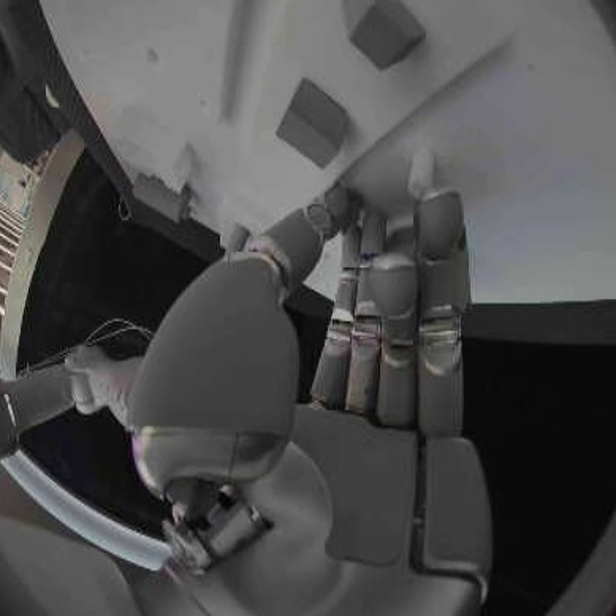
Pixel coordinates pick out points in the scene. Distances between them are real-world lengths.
line length point (306, 171) to point (433, 124)	7cm
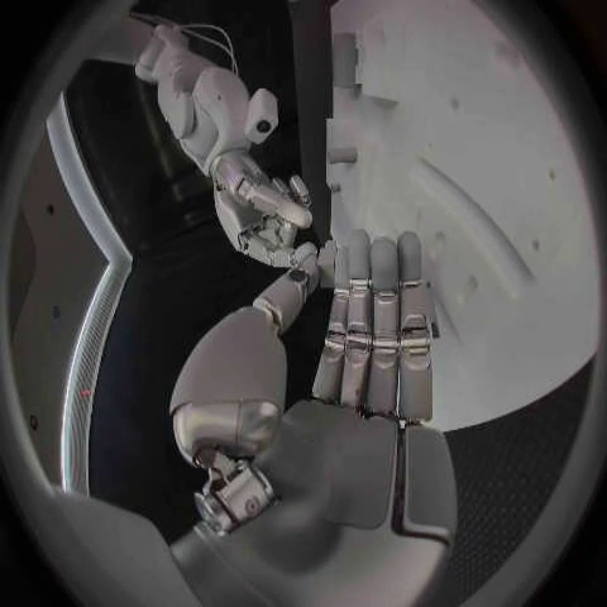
line length point (185, 287) to point (447, 343)	128cm
